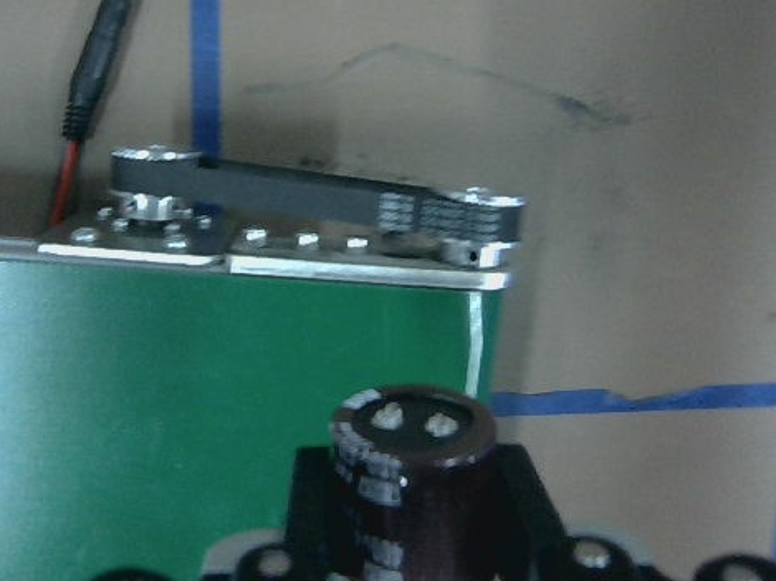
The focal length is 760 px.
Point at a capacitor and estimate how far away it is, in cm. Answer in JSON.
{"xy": [411, 522], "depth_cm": 12.6}
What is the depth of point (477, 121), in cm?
27.6
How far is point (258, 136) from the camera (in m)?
0.269
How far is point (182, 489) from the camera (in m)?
0.219
